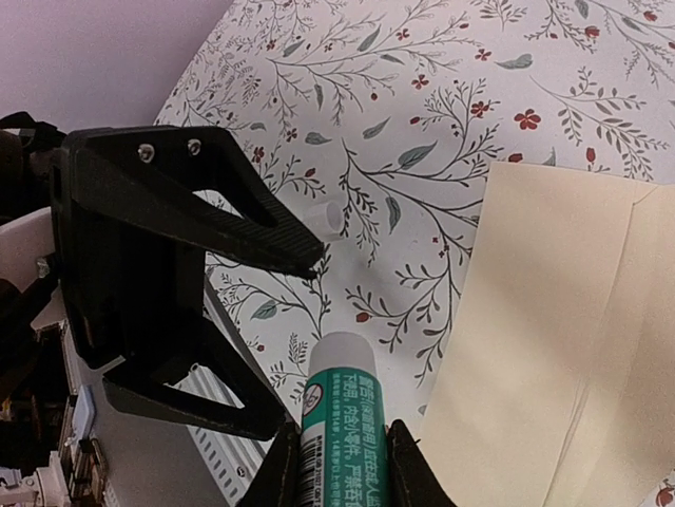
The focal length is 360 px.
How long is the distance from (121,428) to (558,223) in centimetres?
60.3

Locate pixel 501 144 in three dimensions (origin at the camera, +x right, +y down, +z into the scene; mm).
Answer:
(106, -70, 211)

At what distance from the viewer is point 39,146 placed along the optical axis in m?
0.170

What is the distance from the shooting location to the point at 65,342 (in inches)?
27.69

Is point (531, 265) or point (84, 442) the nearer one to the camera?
point (531, 265)

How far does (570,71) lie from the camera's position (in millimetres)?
187

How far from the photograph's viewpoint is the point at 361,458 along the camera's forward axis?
71 mm

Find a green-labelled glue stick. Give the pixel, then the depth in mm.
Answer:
(340, 412), 82 mm

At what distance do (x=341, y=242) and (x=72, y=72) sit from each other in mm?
589

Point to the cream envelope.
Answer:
(571, 318)

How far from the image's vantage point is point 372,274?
248mm

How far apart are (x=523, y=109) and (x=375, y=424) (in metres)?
0.216

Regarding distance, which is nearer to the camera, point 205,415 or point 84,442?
point 205,415

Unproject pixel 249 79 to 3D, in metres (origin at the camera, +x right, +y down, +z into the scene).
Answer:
(-0.111, -0.212, 0.402)

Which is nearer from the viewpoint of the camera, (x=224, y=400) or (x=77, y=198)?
(x=77, y=198)

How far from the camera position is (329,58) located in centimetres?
32.4

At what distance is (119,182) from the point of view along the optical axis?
0.088m

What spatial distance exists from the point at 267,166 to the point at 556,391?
0.305 m

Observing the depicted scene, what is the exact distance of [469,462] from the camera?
0.593ft
